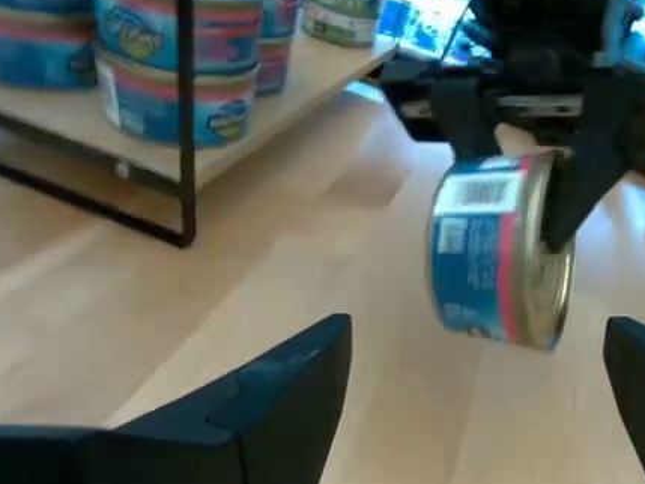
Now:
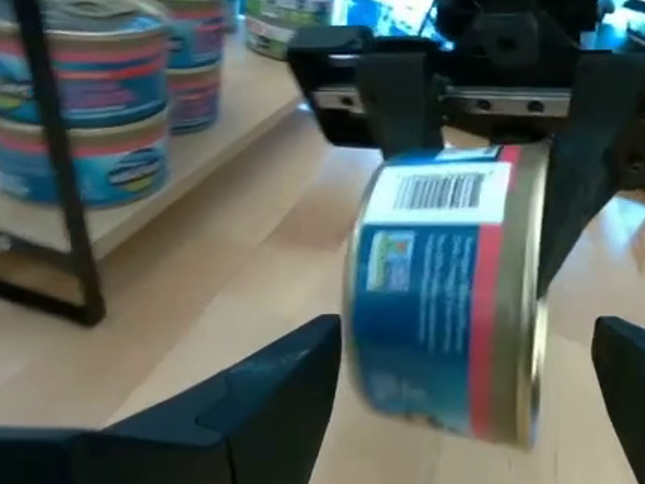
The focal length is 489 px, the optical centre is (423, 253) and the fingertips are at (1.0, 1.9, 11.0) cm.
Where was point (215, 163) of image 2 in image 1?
[284, 123]
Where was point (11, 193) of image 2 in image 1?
[128, 130]
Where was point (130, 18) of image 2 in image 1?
out of view
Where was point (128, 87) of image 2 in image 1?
[234, 46]
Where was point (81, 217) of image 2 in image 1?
[193, 151]
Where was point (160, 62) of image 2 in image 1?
[255, 27]
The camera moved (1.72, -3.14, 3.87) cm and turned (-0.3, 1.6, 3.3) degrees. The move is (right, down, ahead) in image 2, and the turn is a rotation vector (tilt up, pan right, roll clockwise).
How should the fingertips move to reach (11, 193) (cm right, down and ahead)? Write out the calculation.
In image 1: (128, 130)
Lens distortion: small
Corrected for the turn = (128, 130) rotated by (0.3, -1.6, -3.3) degrees = (102, 143)
Shift in x = 102 - 11 = 91 px
Pixels from centre = 102 - 423 = -321 px
Depth = (focal length × move right - pixels from centre × move ahead) / shift = (489 × 1.72 - (-321) × 3.87) / 91 = (841.08 - (-1242.27)) / 91 = 2083.35 / 91 = 22.9 cm
Right of the camera ≈ -19.6 cm
Down from the camera ≈ -2.9 cm
Offset = (right, down, depth) - fingertips = (-19.6, -2.9, 22.9) - (1.0, 1.9, 11.0) = (-20.6, -4.8, 11.9) cm
Is that point where the fingertips would close? no
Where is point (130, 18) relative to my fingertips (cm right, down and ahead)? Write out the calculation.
In image 1: out of view, so can't triangulate
Depth by eye ≈ 22.0 cm
Right of the camera ≈ -13.4 cm
Down from the camera ≈ -10.7 cm
Offset = (right, down, depth) - fingertips = (-13.4, -10.7, 22.0) - (1.0, 1.9, 11.0) = (-14.4, -12.6, 11.0) cm
Is that point where the fingertips would close? no
